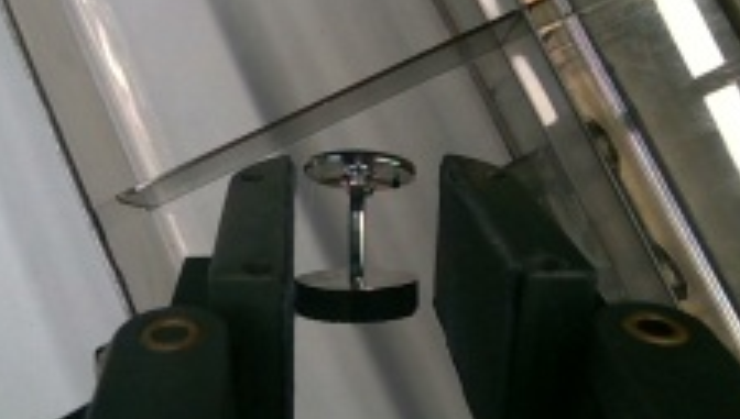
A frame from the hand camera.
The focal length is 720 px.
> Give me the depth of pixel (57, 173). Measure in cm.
18.4 centimeters.
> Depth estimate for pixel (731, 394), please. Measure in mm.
63 millimeters.
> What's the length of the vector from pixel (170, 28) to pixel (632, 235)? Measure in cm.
12.6 centimeters.
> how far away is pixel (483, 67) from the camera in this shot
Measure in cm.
18.5 centimeters.
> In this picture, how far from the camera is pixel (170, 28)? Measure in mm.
188 millimeters.
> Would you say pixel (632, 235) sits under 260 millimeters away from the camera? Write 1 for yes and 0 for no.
1
